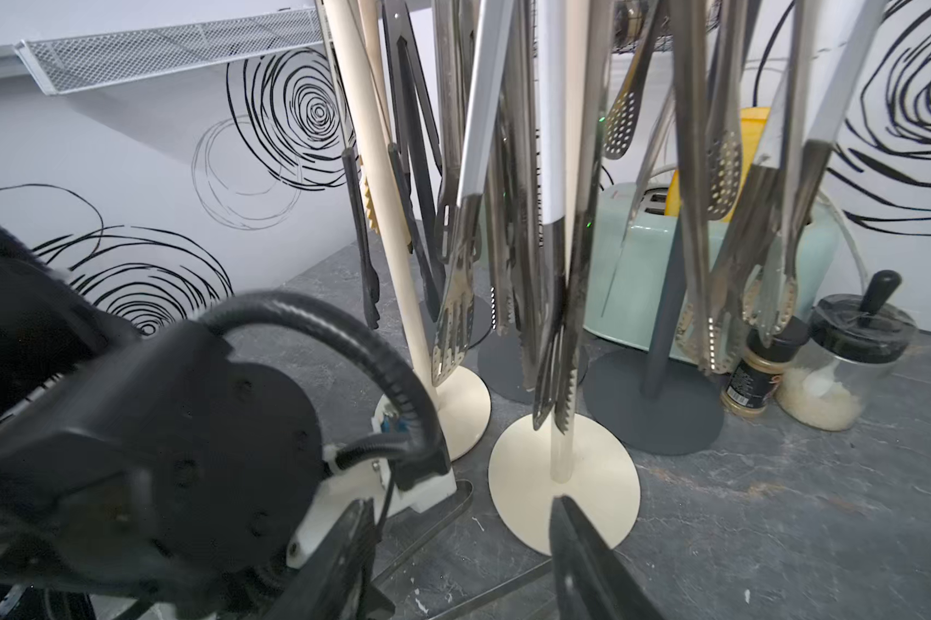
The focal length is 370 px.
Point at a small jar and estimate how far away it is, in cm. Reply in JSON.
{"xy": [852, 353], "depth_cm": 31.0}
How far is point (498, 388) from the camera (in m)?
0.45
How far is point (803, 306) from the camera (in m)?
0.34
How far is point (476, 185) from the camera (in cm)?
16.5
